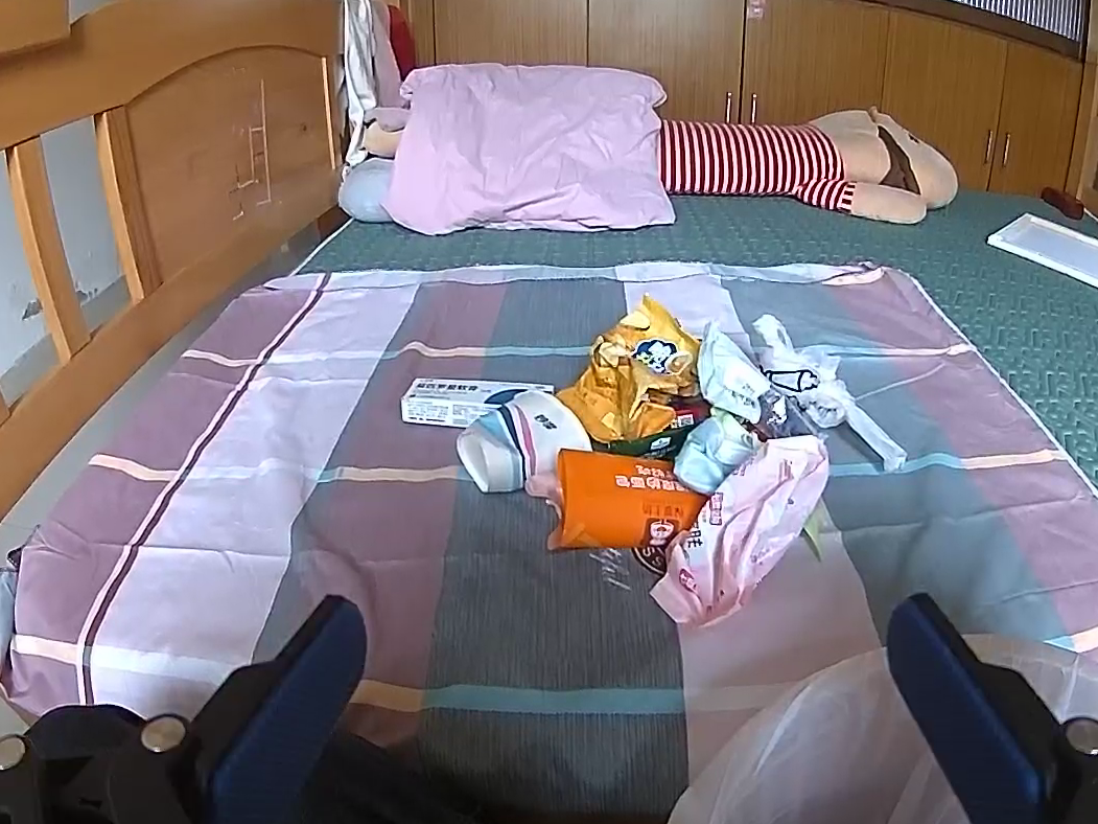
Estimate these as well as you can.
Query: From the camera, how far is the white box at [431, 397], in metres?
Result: 0.567 metres
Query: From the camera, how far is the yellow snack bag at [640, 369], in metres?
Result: 0.504 metres
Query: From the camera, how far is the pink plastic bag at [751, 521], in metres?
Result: 0.394 metres
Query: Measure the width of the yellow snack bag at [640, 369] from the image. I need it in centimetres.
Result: 11.3 centimetres
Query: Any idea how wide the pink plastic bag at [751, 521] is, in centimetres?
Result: 6.0 centimetres
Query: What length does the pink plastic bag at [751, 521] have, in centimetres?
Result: 14.7 centimetres
